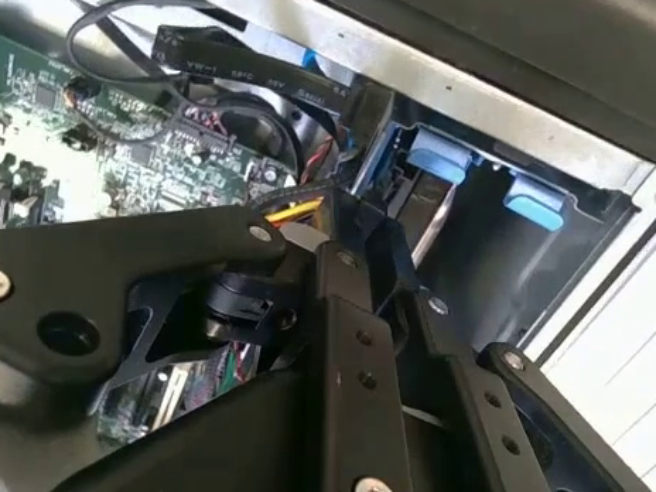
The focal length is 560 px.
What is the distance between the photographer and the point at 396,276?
0.421 feet

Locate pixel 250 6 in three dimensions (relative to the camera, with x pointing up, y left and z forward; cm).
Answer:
(5.6, 1.8, 13.0)

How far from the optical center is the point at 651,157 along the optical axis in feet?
0.438

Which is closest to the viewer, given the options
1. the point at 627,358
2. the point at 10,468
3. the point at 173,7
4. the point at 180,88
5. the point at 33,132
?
the point at 10,468

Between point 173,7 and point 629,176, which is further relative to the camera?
point 173,7

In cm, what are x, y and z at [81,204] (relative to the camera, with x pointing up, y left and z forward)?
(2.5, 14.8, 33.9)

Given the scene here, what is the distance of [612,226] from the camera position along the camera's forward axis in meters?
0.152

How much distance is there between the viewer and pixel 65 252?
0.267ft

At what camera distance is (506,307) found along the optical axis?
0.203 m

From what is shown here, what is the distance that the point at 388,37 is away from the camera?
0.424 feet

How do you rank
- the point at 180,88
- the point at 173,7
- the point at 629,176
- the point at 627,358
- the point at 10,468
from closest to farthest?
the point at 10,468
the point at 629,176
the point at 173,7
the point at 180,88
the point at 627,358

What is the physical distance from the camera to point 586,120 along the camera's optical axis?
5.17 inches

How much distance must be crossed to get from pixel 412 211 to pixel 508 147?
36 millimetres

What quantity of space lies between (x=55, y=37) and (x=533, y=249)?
0.268 m

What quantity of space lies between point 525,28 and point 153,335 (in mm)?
102

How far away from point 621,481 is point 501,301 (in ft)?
0.401

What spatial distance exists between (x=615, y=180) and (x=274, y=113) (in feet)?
0.639

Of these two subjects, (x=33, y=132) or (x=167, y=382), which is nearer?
(x=33, y=132)

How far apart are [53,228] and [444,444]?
6.9 centimetres

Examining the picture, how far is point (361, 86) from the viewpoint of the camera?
0.135 m

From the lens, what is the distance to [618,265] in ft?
0.499

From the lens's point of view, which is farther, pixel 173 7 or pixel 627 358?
pixel 627 358

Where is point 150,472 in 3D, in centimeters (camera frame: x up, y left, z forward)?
(-2.6, 2.0, 6.3)
